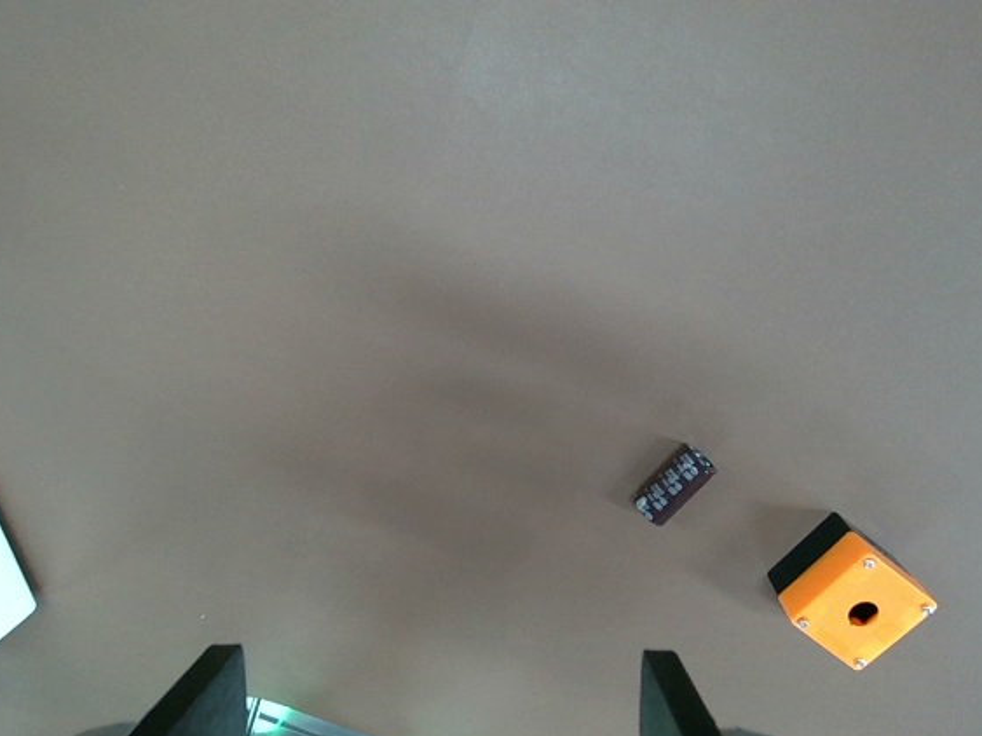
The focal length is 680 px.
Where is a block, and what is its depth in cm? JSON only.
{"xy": [845, 592], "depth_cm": 48.2}
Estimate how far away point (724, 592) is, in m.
0.561
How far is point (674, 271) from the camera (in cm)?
47.5
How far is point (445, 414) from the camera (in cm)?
52.7
